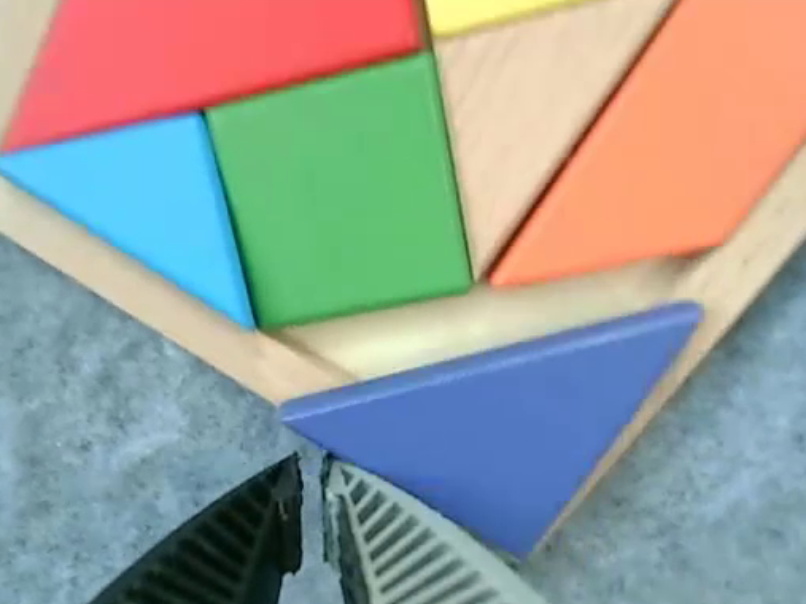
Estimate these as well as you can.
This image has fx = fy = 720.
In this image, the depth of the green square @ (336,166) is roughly 10.8 cm.
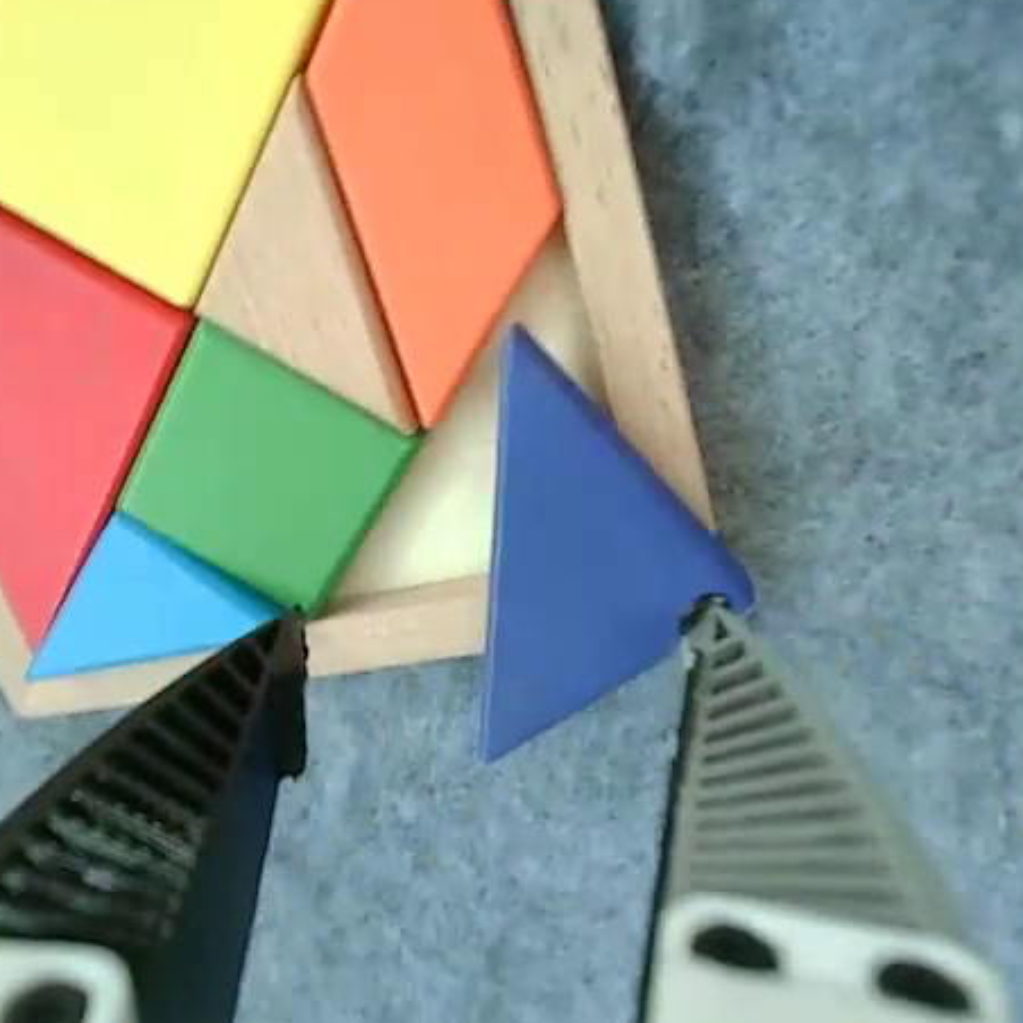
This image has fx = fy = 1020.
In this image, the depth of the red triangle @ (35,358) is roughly 14.9 cm.
